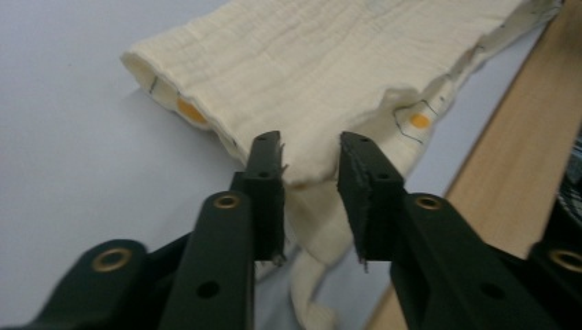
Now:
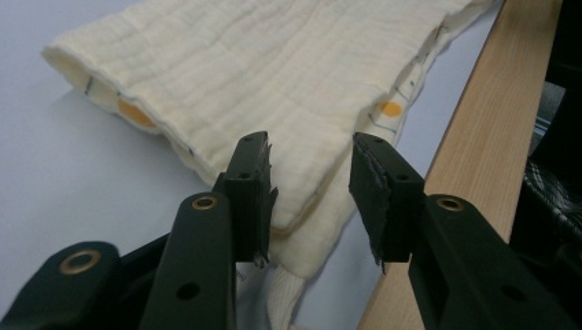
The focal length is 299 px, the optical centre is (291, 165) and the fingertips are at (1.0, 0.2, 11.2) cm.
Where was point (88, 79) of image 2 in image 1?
[153, 80]
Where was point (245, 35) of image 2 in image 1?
[288, 46]
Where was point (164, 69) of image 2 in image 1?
[216, 73]
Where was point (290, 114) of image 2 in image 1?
[322, 116]
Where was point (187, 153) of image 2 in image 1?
[231, 144]
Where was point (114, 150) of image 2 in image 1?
[170, 143]
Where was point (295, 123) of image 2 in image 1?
[326, 123]
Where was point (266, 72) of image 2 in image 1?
[305, 80]
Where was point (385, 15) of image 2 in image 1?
[420, 35]
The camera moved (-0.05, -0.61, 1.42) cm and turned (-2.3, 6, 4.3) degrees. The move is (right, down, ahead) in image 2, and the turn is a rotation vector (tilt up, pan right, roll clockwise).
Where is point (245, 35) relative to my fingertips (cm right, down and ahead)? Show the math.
Match in image 1: (288, 46)
Lens distortion: small
Without the rotation = (288, 46) rotated by (2.3, -6, -4.3) degrees = (247, 33)
Shift in x = 247 - 245 = 2 px, too small to triangulate
Depth by eye ~ 16.6 cm
Right of the camera = (x - centre x) * depth / focal length = (245 - 291) * 16.6 / 299 = -2.6 cm
Down from the camera = (y - centre y) * depth / focal length = (35 - 165) * 16.6 / 299 = -7.2 cm
From the fingertips = (right, down, depth) - fingertips = (-2.6, -7.2, 16.6) - (1.0, 0.2, 11.2) = (-3.6, -7.4, 5.4) cm
Between the fingers? no
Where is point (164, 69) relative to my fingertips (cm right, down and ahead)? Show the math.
Match in image 1: (216, 73)
Lens distortion: small
Without the rotation = (216, 73) rotated by (2.3, -6, -4.3) degrees = (173, 64)
Shift in x = 173 - 164 = 9 px, too small to triangulate
Depth by eye ~ 14.0 cm
Right of the camera = (x - centre x) * depth / focal length = (164 - 291) * 14.0 / 299 = -5.9 cm
Down from the camera = (y - centre y) * depth / focal length = (69 - 165) * 14.0 / 299 = -4.5 cm
From the fingertips = (right, down, depth) - fingertips = (-5.9, -4.5, 14.0) - (1.0, 0.2, 11.2) = (-6.9, -4.7, 2.8) cm
Between the fingers? no
